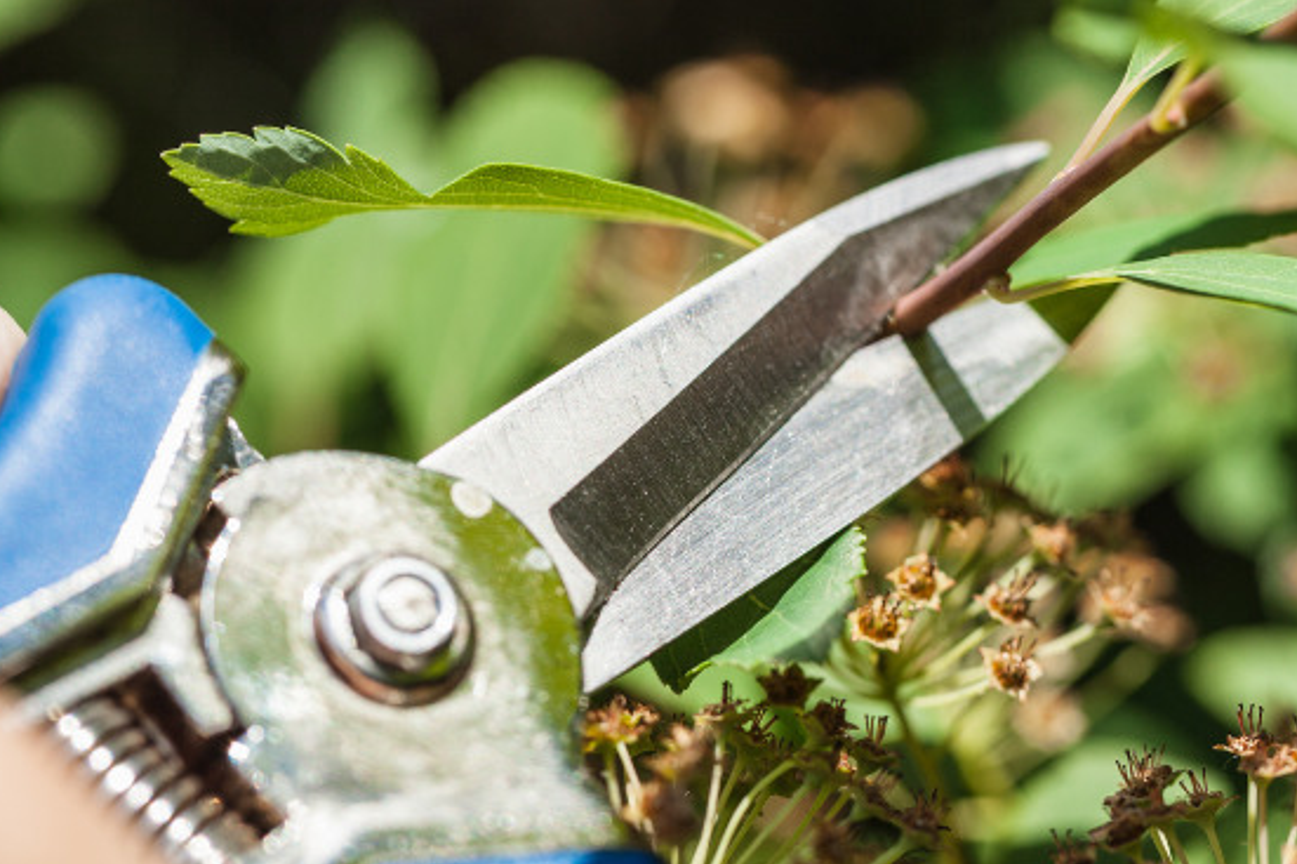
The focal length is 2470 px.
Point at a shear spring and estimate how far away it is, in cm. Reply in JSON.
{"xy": [158, 787], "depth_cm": 17.7}
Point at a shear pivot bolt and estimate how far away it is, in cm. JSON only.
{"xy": [394, 629], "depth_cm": 18.5}
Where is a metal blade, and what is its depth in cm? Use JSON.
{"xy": [712, 375], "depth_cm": 20.2}
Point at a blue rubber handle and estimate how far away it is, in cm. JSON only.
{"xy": [38, 464], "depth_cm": 18.4}
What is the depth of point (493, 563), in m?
0.194
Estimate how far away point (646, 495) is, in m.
0.201
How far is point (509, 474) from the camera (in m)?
0.200
